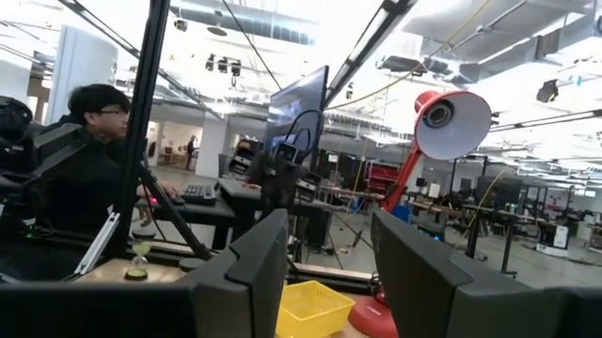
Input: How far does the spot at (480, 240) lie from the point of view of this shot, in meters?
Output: About 5.386 m.
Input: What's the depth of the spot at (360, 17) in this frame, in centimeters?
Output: About 327.1 cm.
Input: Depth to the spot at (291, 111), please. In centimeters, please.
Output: About 139.4 cm.
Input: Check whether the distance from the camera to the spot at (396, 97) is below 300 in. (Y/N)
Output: Y.
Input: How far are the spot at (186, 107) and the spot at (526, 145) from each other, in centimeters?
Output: About 547.9 cm.
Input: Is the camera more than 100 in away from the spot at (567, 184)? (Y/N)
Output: Y.
